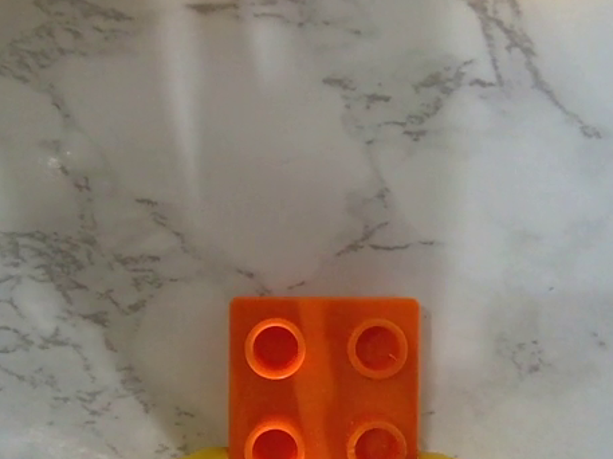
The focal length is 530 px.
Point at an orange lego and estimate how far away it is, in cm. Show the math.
Pixel: (323, 368)
Opposite edges: (230, 446), (416, 448)
Span in pixels = √((416 - 230)² + (448 - 446)²) = 186 px
Real span ≈ 3.0 cm
Distance from the camera = focal length · real span / span in pixels = 530 · 3.0 / 186 = 8.5 cm
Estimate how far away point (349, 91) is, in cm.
9.7
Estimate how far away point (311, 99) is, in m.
0.097
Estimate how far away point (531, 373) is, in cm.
9.8
